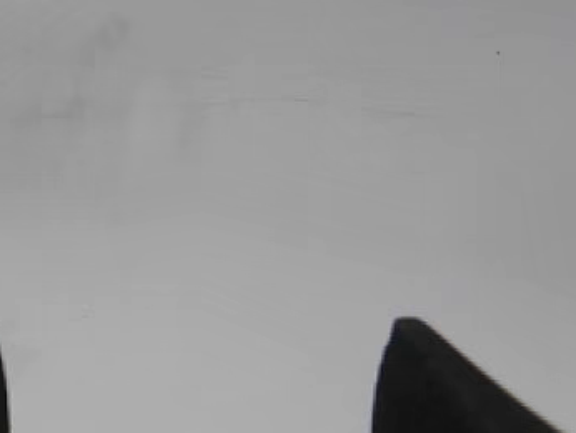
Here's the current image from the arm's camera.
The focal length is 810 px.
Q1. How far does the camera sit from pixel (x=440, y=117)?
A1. 19.0 inches

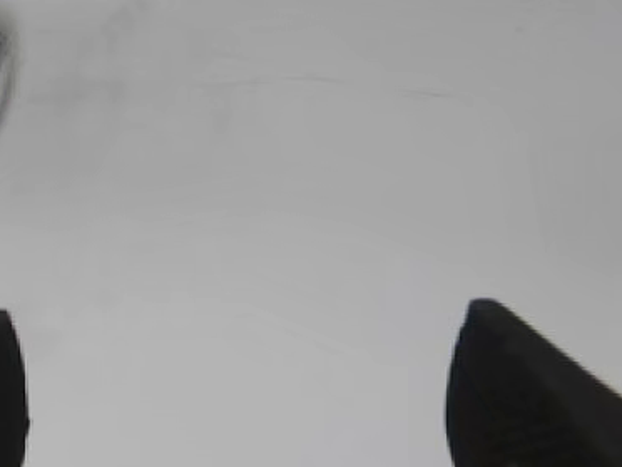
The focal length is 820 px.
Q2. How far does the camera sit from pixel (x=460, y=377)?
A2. 4.7 inches

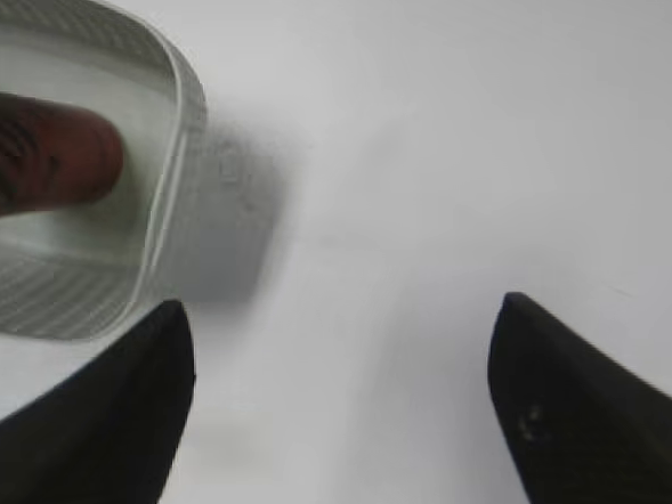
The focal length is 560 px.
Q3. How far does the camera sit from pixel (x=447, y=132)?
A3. 14.9 inches

